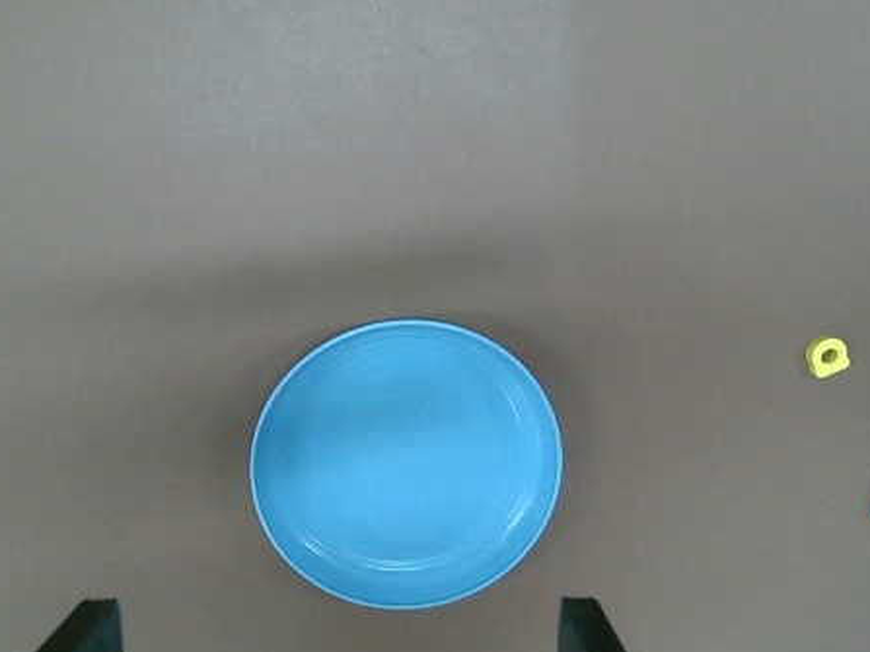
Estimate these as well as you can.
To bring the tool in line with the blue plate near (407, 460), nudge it right.
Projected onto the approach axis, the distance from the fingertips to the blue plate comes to 13.1 inches.
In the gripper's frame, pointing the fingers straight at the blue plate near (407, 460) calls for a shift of 0.9 inches to the right and 2.0 inches down.
